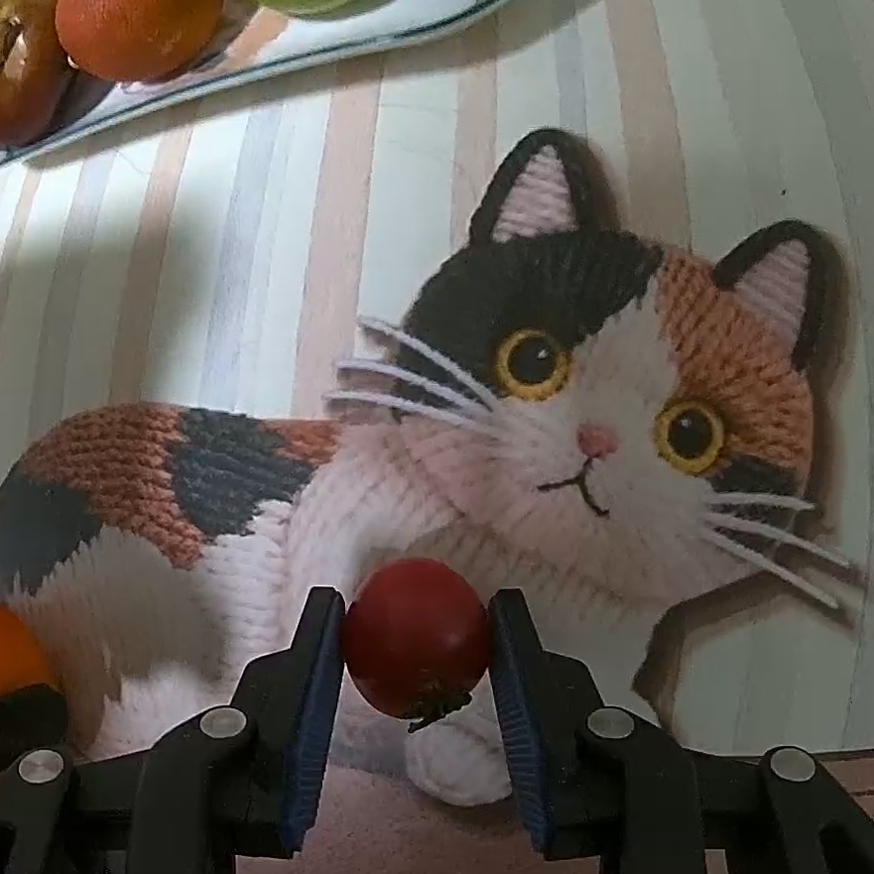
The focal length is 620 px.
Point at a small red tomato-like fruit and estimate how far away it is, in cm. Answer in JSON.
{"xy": [416, 635], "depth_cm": 10.4}
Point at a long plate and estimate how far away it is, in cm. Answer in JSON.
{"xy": [497, 0], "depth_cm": 11.7}
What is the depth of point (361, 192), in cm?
15.2
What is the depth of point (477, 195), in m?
0.143
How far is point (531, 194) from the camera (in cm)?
13.9
